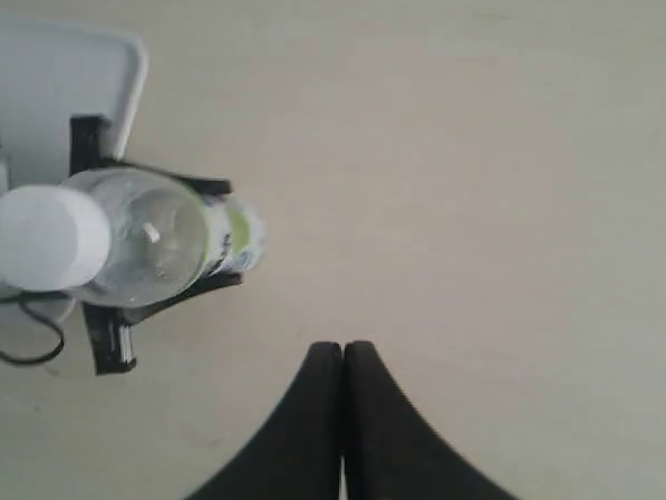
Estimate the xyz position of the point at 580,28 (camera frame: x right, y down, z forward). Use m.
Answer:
(0.186, -0.167, 0.411)

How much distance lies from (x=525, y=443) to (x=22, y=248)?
0.324 metres

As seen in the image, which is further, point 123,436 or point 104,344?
point 123,436

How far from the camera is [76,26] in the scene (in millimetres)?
487

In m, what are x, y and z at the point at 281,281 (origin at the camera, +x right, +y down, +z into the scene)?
(-0.039, 0.024, 0.420)

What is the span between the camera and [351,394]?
0.313 ft

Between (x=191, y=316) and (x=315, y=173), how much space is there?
0.479ft

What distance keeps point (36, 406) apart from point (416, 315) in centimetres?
30.1

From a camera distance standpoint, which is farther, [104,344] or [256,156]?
[256,156]

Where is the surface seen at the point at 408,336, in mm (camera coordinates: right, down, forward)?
(55, 62, 397)

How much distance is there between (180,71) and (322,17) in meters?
0.128

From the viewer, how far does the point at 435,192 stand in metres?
0.411

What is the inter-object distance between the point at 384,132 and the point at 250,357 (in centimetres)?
20.0

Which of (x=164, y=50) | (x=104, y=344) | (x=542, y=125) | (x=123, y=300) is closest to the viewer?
(x=123, y=300)

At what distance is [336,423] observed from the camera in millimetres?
91

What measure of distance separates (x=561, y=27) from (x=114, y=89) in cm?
36.4

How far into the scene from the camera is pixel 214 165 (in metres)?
0.443

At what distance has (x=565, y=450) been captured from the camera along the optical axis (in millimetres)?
370

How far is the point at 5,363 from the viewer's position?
445 mm

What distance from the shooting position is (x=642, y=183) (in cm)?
38.3

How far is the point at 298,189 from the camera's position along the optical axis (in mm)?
429

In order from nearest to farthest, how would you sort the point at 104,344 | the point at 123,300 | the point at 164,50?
the point at 123,300, the point at 104,344, the point at 164,50
